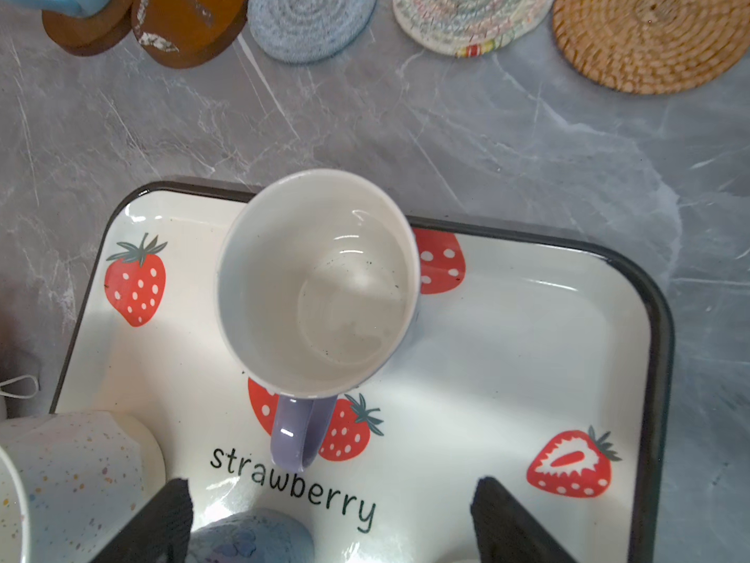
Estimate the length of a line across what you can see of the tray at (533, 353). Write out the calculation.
Physical size ~ 35.5 cm
Edges: (61, 373), (660, 461)
Apparent size = sqrt((660 - 61)**2 + (461 - 373)**2) = 605 px
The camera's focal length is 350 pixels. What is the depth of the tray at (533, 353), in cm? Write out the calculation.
Distance = focal length * physical size / apparent size = 350 * 35.5 / 605 = 20.5 cm
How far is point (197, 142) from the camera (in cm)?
27.9
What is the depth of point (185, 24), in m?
0.29
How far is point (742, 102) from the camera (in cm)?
19.8
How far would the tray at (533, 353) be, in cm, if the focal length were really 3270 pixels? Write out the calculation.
Distance = focal length * physical size / apparent size = 3270 * 35.5 / 605 = 191.9 cm
